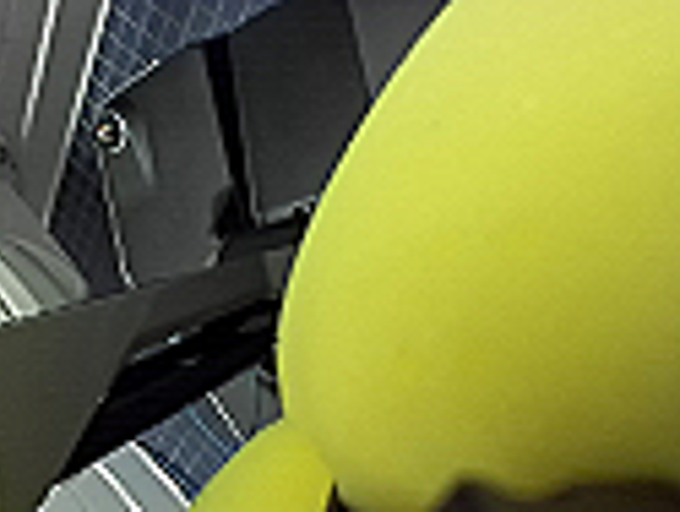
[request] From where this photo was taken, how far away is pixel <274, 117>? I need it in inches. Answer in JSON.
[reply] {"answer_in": 22.1}
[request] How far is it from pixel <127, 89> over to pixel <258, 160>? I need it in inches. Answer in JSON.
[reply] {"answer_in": 8.7}
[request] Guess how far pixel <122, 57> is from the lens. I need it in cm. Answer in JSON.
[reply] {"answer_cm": 97.6}
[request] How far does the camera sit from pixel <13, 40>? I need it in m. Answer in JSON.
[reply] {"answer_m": 0.897}
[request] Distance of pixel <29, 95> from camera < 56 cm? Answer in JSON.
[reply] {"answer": false}
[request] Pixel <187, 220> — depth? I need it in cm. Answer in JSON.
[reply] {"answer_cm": 60.0}
